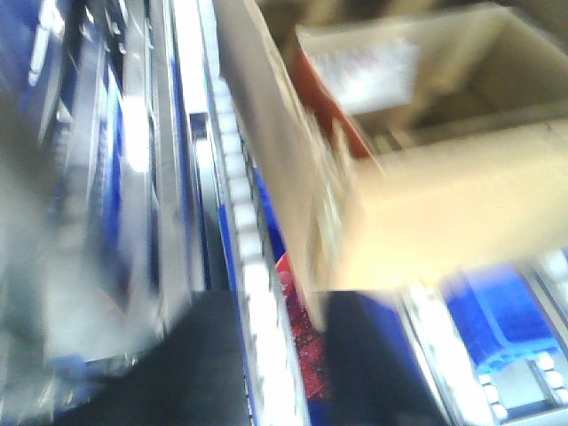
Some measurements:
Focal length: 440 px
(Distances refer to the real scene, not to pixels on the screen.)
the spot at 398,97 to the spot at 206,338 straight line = 42.7cm.
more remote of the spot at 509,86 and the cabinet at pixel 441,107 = No cabinet in this image.
